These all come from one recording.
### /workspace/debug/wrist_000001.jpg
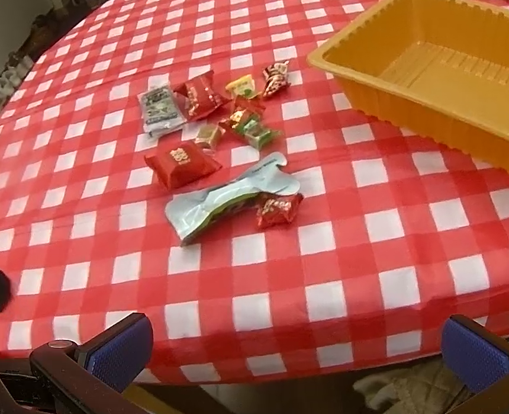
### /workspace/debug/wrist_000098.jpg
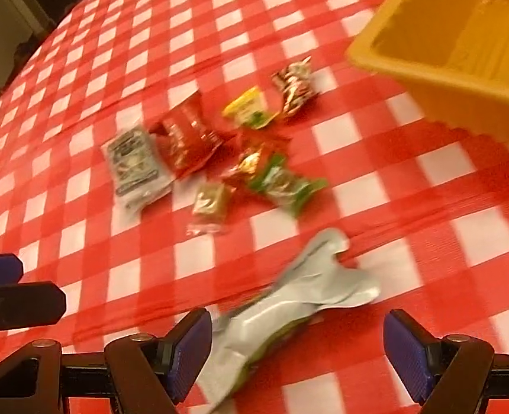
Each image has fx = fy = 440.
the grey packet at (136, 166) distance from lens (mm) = 328
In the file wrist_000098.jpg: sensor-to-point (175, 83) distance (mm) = 403
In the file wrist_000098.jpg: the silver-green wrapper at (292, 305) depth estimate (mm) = 216
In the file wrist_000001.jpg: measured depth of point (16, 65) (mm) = 2475
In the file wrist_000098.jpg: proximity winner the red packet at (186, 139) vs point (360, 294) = point (360, 294)
